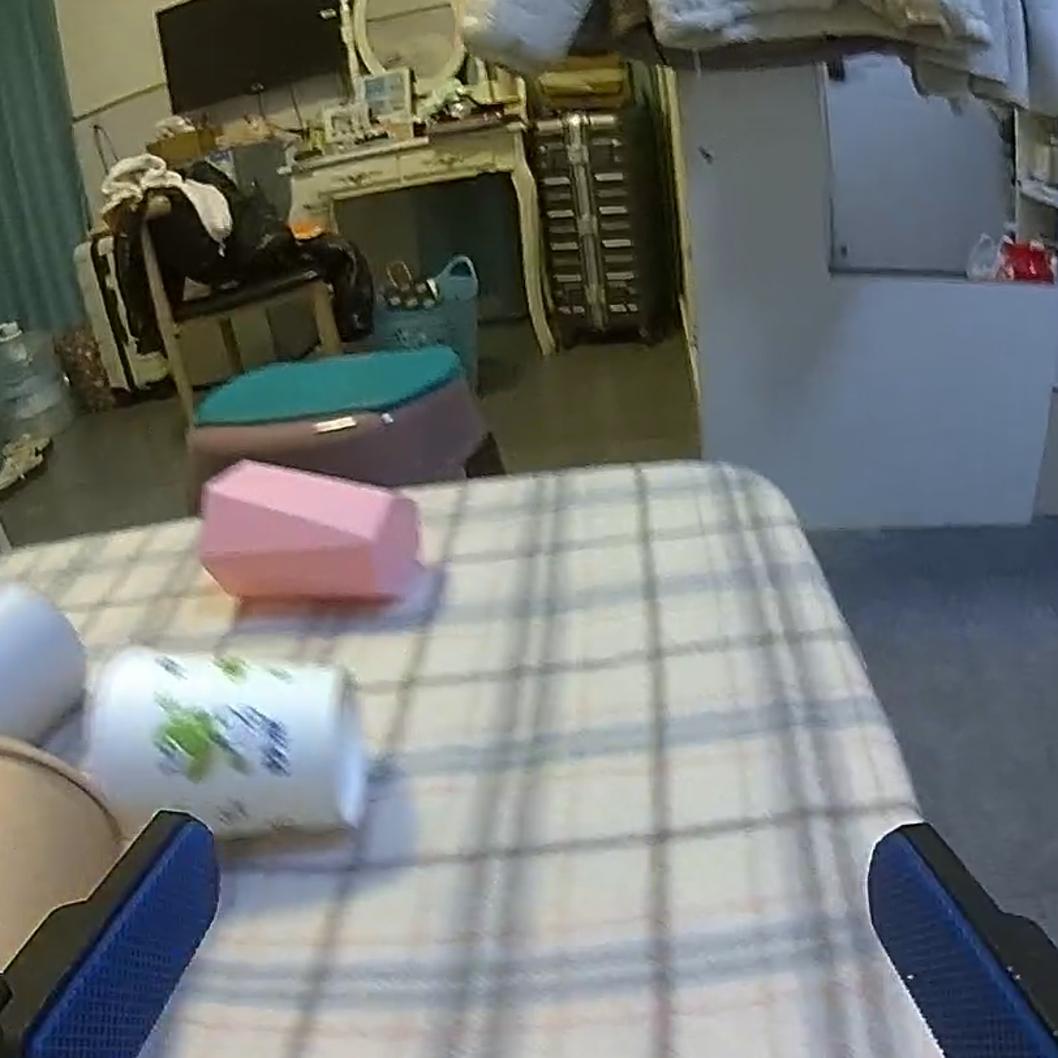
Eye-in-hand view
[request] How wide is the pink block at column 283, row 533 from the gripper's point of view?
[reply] 60 millimetres
